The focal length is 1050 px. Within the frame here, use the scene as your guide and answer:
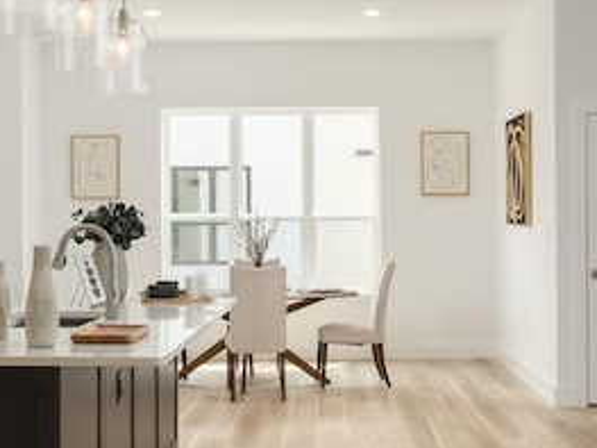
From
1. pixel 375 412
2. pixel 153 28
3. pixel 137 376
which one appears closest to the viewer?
pixel 137 376

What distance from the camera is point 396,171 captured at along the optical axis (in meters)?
9.09

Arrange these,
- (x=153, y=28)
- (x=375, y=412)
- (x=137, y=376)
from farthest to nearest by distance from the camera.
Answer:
(x=153, y=28) → (x=375, y=412) → (x=137, y=376)

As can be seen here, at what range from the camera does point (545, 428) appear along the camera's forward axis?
606 centimetres

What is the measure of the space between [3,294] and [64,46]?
928 mm

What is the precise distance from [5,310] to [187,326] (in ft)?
2.12

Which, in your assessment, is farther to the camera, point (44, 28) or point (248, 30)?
point (248, 30)

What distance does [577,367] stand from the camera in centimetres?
671

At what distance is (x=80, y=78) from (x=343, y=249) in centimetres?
272

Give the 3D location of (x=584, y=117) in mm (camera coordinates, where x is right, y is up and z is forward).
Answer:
(1848, 690, 6704)

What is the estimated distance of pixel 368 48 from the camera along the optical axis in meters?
9.12

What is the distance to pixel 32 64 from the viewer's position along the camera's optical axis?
882cm

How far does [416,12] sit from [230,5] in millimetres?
1406

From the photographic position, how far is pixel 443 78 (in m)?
9.12

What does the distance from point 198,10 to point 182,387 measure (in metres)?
2.80

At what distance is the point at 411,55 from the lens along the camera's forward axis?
9.13m

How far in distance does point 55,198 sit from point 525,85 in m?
4.07

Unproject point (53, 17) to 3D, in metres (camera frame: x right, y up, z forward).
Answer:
(-0.73, 0.62, 3.14)

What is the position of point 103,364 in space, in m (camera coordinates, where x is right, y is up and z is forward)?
(-0.52, -0.38, 2.83)

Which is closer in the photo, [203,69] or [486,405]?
[486,405]

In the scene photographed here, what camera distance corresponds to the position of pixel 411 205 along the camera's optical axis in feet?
29.9

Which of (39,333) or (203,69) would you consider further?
(203,69)

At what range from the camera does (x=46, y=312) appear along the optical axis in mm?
3104
